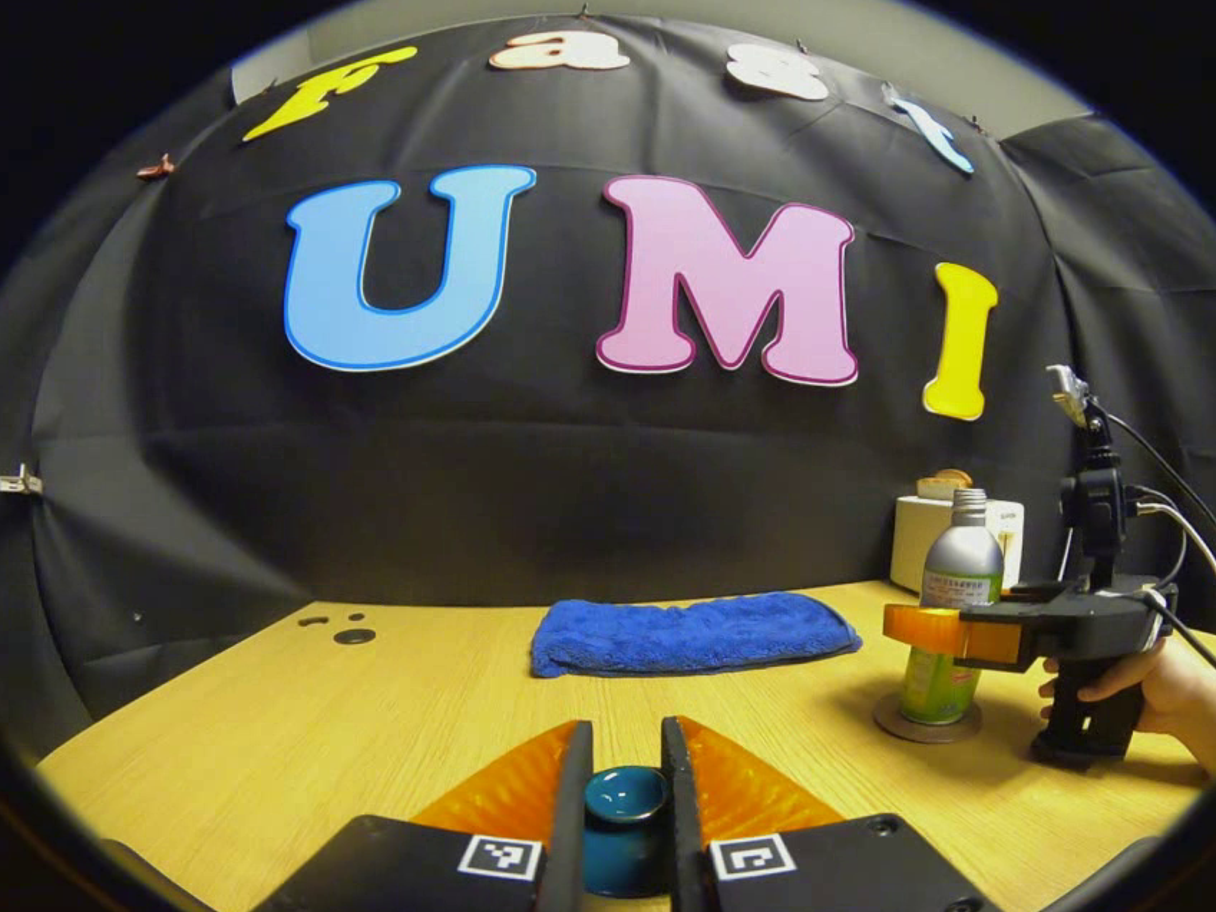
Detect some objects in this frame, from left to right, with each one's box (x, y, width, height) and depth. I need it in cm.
- blue letter U: [285, 165, 251, 206], 42.6 cm
- blue towel: [531, 592, 331, 85], 47.6 cm
- pink letter M: [597, 176, 261, 210], 50.5 cm
- round coaster: [873, 691, 109, 53], 30.2 cm
- white box: [890, 495, 134, 100], 64.0 cm
- yellow letter I: [922, 262, 76, 160], 63.0 cm

